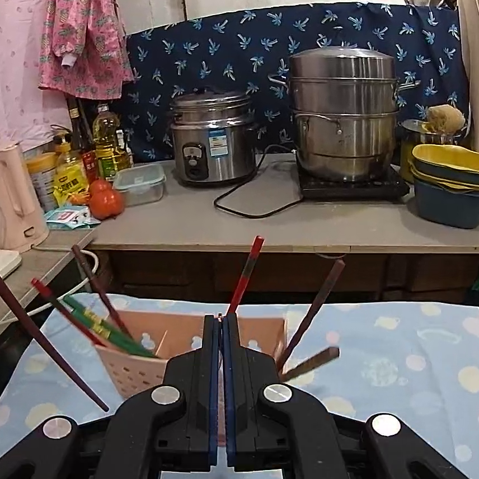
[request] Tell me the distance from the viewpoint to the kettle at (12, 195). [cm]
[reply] 65.2 cm
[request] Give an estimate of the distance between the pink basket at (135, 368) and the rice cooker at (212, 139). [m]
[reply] 0.722 m
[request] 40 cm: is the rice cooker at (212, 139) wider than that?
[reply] no
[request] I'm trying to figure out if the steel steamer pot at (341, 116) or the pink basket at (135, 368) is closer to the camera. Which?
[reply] the pink basket
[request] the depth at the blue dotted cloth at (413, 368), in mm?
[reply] 389 mm
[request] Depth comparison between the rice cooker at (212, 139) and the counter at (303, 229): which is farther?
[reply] the rice cooker
